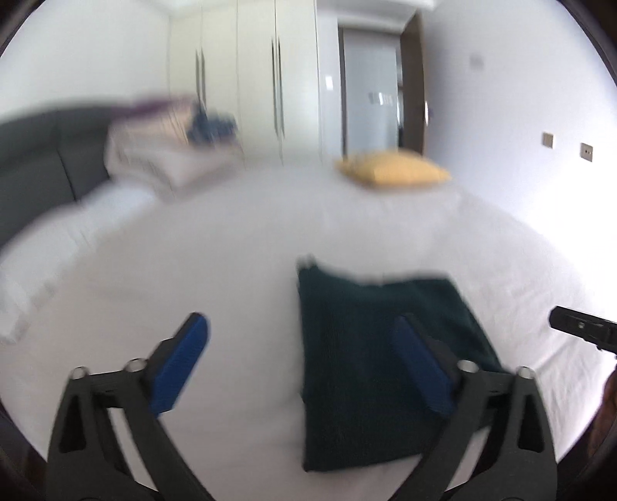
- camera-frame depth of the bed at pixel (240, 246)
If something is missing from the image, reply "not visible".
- 53.8 centimetres.
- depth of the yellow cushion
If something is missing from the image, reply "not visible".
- 79.9 centimetres.
